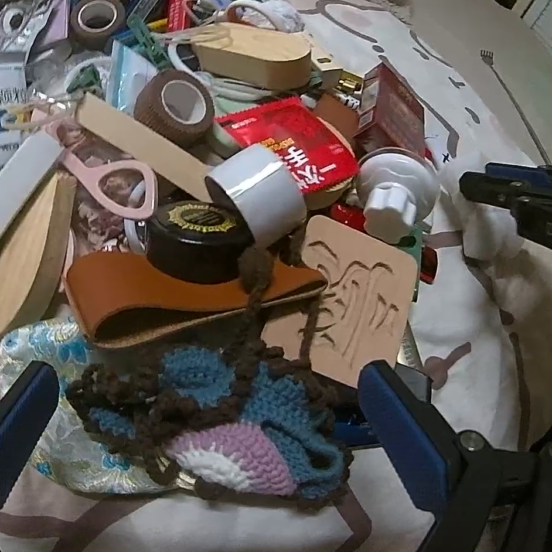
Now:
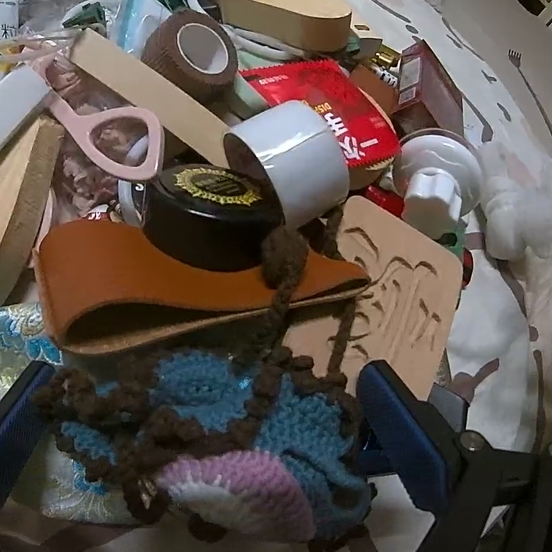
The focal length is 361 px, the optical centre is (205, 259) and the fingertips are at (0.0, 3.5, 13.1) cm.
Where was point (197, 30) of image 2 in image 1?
[178, 86]
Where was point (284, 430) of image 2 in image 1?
[263, 406]
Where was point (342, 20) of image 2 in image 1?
[302, 59]
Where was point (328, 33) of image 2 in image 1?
[291, 72]
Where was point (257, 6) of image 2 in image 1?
[229, 55]
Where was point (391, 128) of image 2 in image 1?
[350, 151]
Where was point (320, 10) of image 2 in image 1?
[283, 53]
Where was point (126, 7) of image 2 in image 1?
[116, 67]
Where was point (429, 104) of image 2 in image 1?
[386, 124]
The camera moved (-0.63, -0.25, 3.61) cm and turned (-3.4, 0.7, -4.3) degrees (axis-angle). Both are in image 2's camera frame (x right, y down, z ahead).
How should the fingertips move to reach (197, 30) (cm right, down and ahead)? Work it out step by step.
In image 1: (178, 86)
Lens distortion: too large to triangulate
Estimated depth ~ 13.7 cm
Right of the camera ~ -0.4 cm
Down from the camera ~ -10.2 cm
Offset = (right, down, depth) - fingertips = (-0.4, -10.2, 13.7) - (0.0, 3.5, 13.1) = (-0.4, -13.7, 0.6) cm
Between the fingers? no
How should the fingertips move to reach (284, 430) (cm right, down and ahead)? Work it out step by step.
In image 1: (263, 406)
Lens distortion: too large to triangulate
Estimated depth ~ 9.1 cm
Right of the camera ~ 2.2 cm
Down from the camera ~ 4.8 cm
Offset = (right, down, depth) - fingertips = (2.2, 4.8, 9.1) - (0.0, 3.5, 13.1) = (2.2, 1.3, -4.0) cm
Between the fingers? maybe
